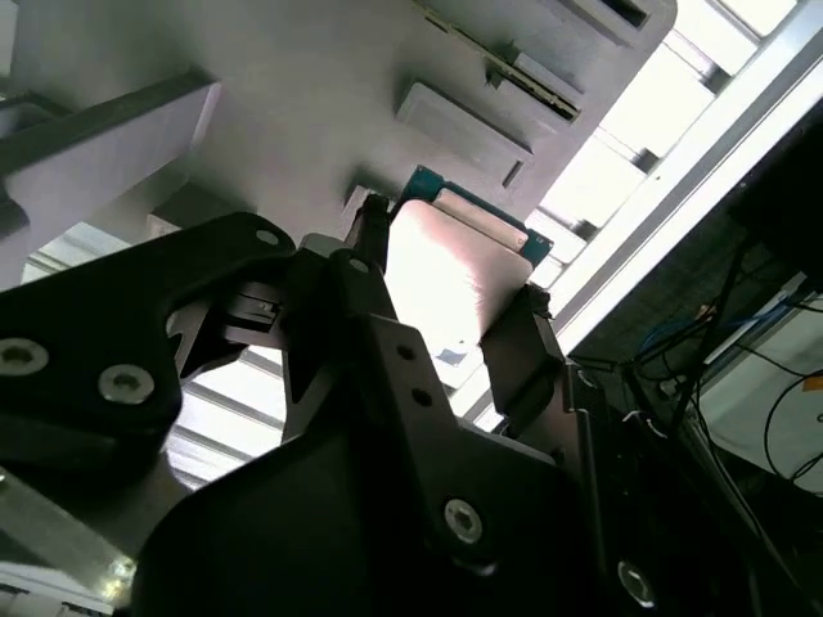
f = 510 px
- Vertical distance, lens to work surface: 22cm
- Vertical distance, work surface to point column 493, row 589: 19cm
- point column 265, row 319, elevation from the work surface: 14cm
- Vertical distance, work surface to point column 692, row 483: 16cm
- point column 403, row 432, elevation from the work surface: 17cm
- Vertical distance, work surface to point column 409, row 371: 16cm
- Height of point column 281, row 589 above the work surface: 19cm
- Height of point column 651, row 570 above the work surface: 18cm
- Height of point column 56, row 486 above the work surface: 19cm
